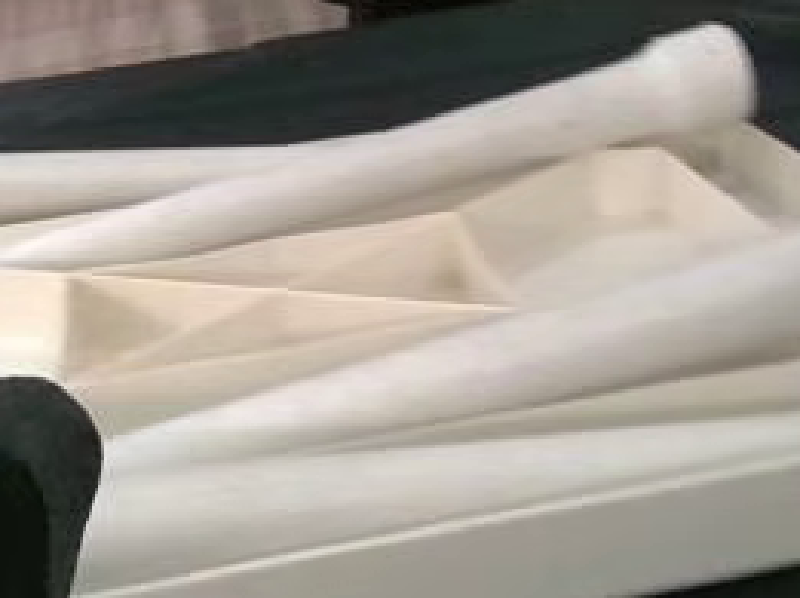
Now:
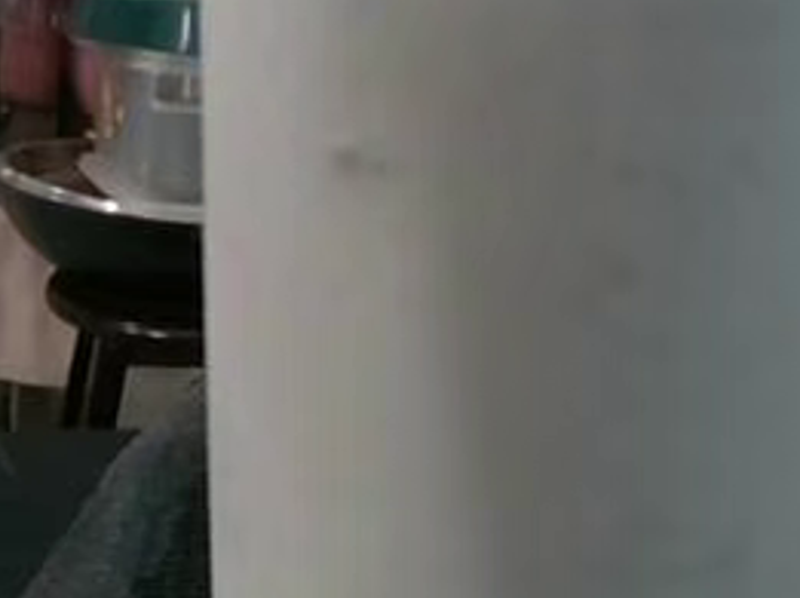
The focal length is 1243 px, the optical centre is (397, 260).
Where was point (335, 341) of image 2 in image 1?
out of view
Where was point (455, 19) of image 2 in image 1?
out of view
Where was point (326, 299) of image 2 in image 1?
out of view
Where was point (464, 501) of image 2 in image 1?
out of view
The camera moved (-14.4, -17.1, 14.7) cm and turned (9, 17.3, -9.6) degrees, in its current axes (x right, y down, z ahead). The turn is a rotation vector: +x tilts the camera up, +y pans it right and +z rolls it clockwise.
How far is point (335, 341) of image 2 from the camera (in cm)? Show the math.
Same point in image 1: out of view, so can't triangulate
Estimated depth ≈ 5.5 cm
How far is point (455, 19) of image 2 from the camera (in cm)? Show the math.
Same point in image 1: out of view, so can't triangulate
Estimated depth ≈ 4.9 cm
